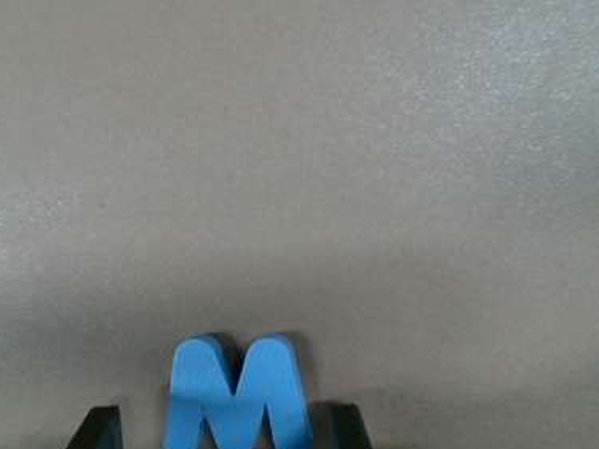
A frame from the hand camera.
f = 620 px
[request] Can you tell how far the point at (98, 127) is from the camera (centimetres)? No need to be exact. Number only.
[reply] 17
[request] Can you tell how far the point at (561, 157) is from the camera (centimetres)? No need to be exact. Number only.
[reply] 16
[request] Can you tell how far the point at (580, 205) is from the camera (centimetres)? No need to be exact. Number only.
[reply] 16
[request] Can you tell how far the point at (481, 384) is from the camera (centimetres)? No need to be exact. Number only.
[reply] 16
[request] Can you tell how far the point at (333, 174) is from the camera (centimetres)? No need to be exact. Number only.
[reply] 16
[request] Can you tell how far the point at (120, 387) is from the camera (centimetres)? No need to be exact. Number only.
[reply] 17
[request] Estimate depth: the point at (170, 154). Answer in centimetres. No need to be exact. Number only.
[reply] 17
